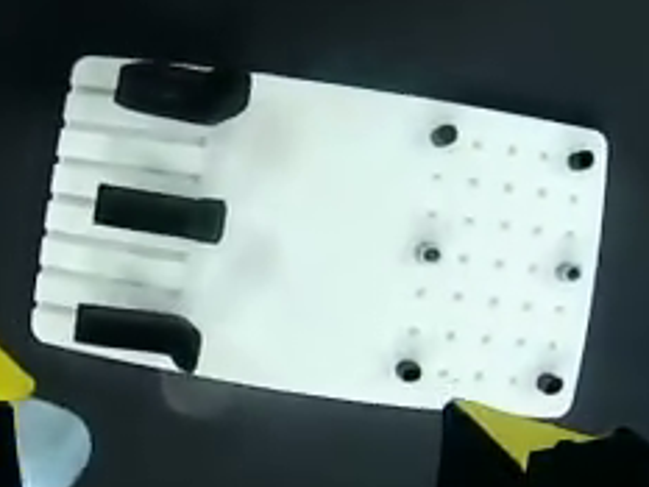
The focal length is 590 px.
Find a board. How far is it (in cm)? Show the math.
Pixel: (343, 251)
Opposite edges: (298, 393), (343, 88)
Span in pixels = √((343 - 298)² + (393 - 88)²) = 308 px
Real span ≈ 15.6 cm
Distance = focal length · real span / span in pixels = 590 · 15.6 / 308 = 29.9 cm
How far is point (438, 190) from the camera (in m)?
0.286
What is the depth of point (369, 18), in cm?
30.0
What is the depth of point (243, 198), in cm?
29.3
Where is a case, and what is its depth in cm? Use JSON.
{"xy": [43, 452], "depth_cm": 15.0}
